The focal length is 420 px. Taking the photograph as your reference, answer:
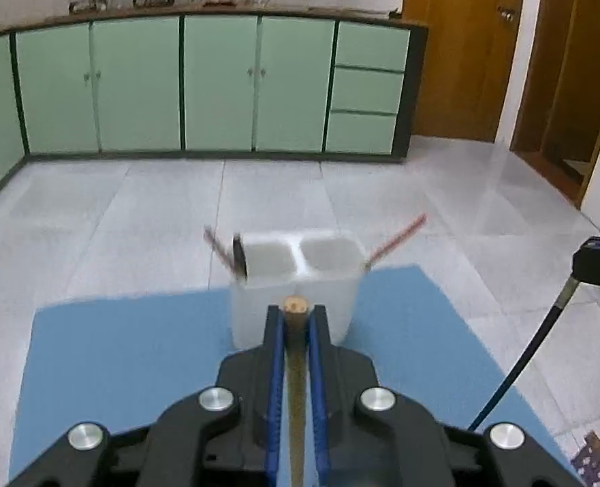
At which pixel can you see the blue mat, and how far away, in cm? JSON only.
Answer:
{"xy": [129, 357], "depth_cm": 45.6}

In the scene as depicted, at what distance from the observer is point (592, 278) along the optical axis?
0.164m

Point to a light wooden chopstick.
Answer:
(295, 425)

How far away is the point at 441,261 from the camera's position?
1.555 m

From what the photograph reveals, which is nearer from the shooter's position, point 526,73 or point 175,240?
point 175,240

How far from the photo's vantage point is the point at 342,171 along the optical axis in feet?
7.049

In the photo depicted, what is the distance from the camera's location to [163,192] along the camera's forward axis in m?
1.836

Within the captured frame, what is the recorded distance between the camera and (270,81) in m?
1.941

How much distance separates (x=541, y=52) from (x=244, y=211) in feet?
7.627

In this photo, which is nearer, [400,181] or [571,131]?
[400,181]

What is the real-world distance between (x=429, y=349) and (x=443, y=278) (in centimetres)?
102.2

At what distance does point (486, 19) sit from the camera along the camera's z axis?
2.321 m

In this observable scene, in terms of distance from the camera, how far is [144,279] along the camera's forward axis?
4.383 ft

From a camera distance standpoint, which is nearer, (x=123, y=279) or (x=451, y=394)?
(x=451, y=394)

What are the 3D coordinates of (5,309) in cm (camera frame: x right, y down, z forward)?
(-96.3, 23.3, 111.8)

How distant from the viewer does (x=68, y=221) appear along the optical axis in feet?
5.170

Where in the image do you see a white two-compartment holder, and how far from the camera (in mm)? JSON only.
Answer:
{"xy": [295, 275], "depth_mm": 425}

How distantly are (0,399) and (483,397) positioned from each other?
112.2 cm

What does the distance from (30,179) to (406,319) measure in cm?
206.6

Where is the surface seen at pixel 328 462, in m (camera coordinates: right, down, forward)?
(0.005, 0.040, 0.070)
